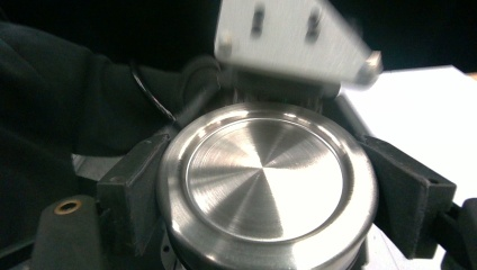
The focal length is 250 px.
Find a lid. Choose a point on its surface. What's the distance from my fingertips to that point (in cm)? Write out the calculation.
Where the fingertips would meet: at (257, 153), depth ≈ 11.2 cm
Lid: at (267, 185), depth ≈ 7.3 cm
Ahead = object depth - fingertip depth = 7.3 - 11.2 = -3.9 cm
Right of the fingertips ≈ 0.0 cm
Down from the fingertips ≈ 0.7 cm
Straight-line distance = √(ahead² + right² + down²) = √((-3.9)² + 0.0² + 0.7²) = 4.0 cm
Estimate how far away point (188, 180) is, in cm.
7.4
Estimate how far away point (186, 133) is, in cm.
8.5
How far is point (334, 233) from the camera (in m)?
0.063
